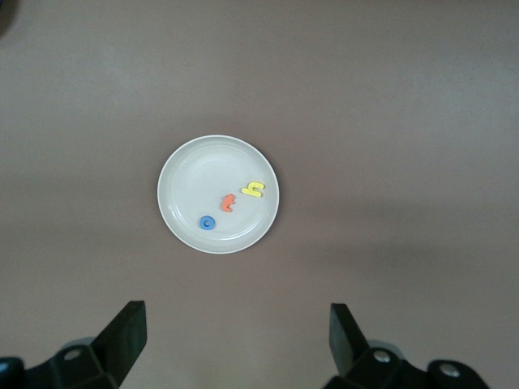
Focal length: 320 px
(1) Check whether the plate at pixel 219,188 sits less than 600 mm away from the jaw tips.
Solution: Yes
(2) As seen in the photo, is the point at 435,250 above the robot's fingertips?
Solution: Yes
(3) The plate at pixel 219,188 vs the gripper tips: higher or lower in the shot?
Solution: Higher
